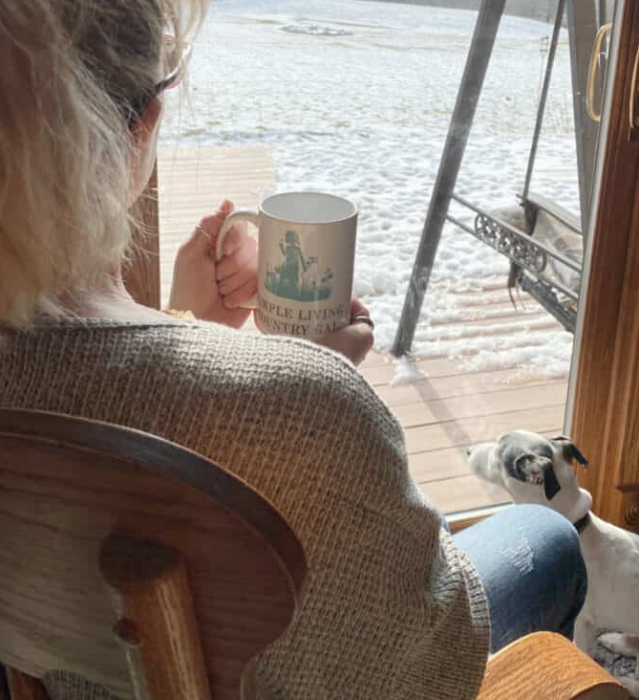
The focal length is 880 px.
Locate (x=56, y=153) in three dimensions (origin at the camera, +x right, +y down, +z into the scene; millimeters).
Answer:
(-143, -107, 478)

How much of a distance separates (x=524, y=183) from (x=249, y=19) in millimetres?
637

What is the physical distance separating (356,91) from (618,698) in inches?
40.8

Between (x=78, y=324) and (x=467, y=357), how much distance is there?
1329 mm

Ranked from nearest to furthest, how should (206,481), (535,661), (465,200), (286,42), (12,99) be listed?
(206,481)
(12,99)
(535,661)
(286,42)
(465,200)

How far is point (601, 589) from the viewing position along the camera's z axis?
1410 millimetres

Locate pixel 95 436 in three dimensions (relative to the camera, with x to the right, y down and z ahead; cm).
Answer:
(-10, 4, 38)

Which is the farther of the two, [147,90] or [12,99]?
[147,90]

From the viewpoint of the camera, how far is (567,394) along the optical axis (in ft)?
5.65

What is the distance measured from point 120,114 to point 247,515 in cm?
29

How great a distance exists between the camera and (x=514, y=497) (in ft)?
4.73

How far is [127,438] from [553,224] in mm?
1393

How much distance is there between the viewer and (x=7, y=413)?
0.40m

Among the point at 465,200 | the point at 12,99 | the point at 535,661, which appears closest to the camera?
the point at 12,99

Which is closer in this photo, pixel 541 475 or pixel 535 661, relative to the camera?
pixel 535 661

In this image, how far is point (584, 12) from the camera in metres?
1.44

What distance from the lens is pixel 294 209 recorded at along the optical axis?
859 mm

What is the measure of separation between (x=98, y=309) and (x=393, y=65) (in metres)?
1.03

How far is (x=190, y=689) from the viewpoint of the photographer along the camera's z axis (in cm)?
44

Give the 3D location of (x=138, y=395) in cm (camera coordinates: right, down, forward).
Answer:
(-10, 3, 51)

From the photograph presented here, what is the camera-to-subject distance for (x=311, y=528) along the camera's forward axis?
1.78ft

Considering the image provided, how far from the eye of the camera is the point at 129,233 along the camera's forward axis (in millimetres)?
581

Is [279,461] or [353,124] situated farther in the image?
[353,124]
